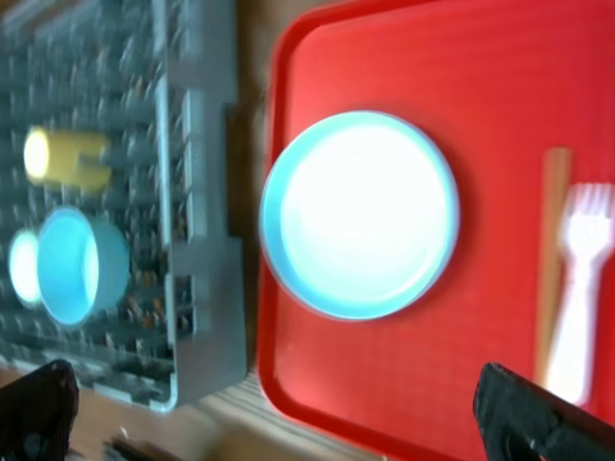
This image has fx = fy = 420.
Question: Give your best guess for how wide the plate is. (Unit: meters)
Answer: 0.190

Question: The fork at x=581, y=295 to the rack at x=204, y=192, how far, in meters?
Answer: 0.335

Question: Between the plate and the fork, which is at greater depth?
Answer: plate

